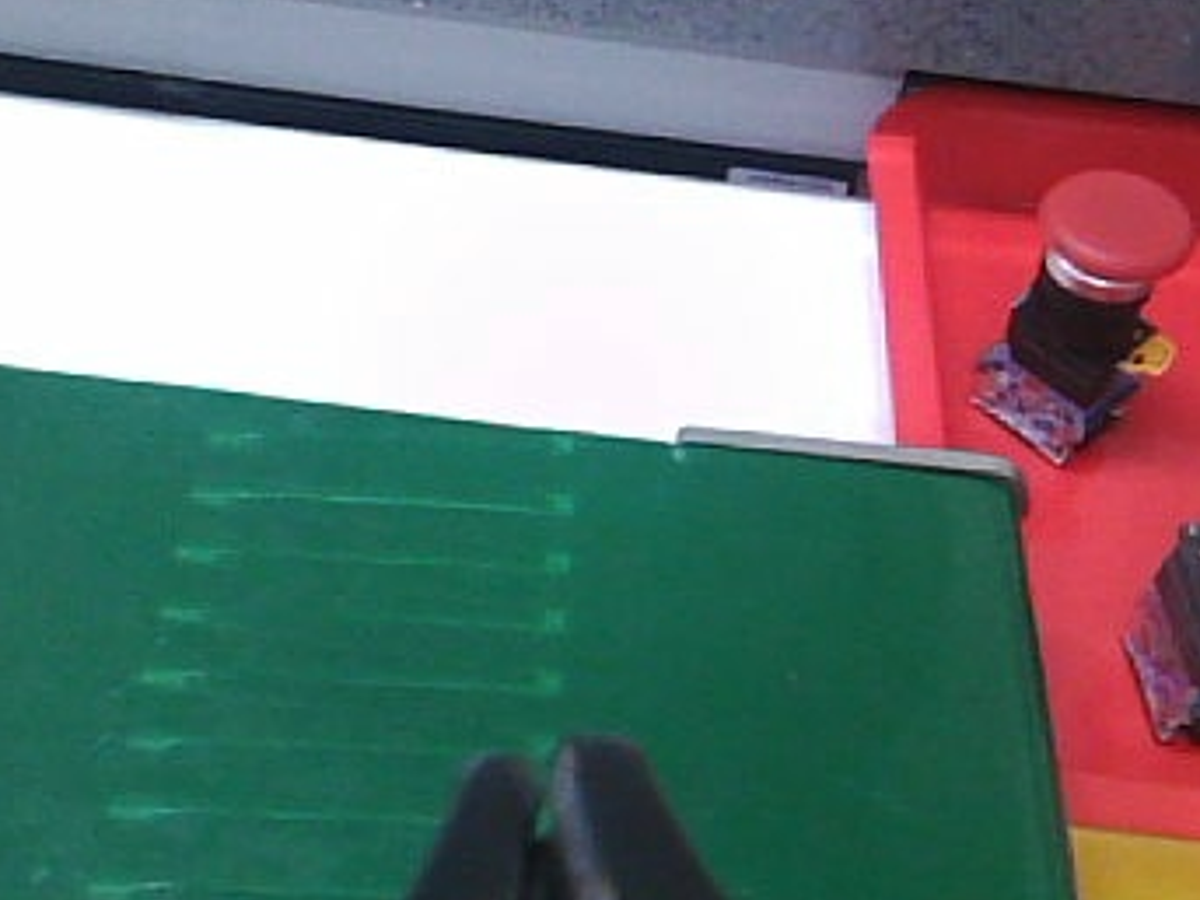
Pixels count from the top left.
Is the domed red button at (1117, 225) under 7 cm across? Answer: Yes
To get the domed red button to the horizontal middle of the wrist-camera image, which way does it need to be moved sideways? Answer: Left
